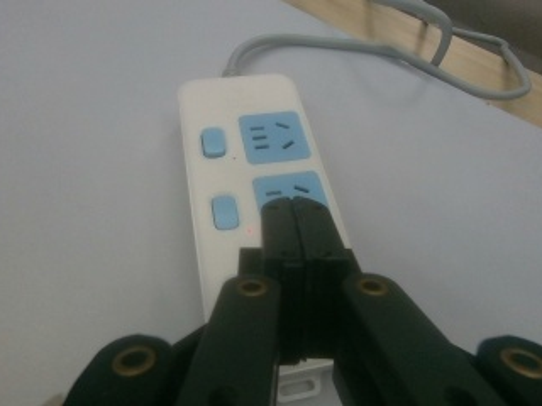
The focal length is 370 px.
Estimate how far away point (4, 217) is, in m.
0.196
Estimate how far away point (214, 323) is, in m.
0.064
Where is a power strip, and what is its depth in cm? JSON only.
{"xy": [253, 159], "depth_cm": 19.2}
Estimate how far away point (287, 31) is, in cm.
29.7
